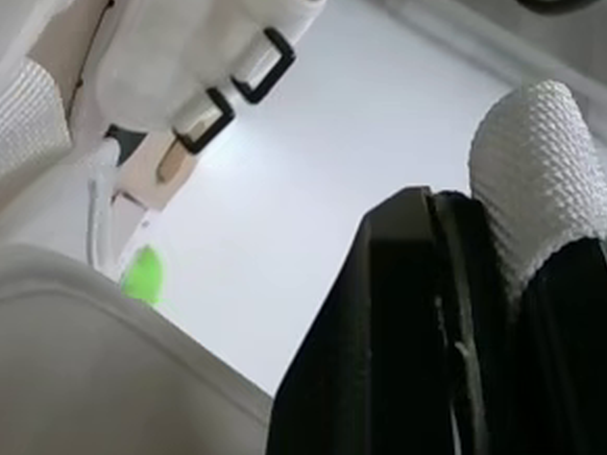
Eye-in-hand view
Q1. How far is the surface at x=583, y=245 from where the picture was taken? [inches]
A1. roughly 2.8 in

Q2. What's the additional depth of the surface at x=265, y=30 compared with the surface at x=555, y=238? [inches]
A2. roughly 9.6 in

Q3. I need to know which is nearer the camera, the surface at x=138, y=65 or the surface at x=574, y=128.
A3. the surface at x=574, y=128

Q4. quick q: the surface at x=366, y=232 under 7 in from the cam?
A4. yes

Q5. Estimate depth: the surface at x=493, y=312. [inches]
A5. roughly 2.7 in

Q6. Determine the distance from the surface at x=555, y=238 to the surface at x=366, y=232. [inches]
A6. roughly 0.7 in

Q7. The surface at x=574, y=128 from the surface at x=583, y=245, distance? [inches]
A7. roughly 0.6 in

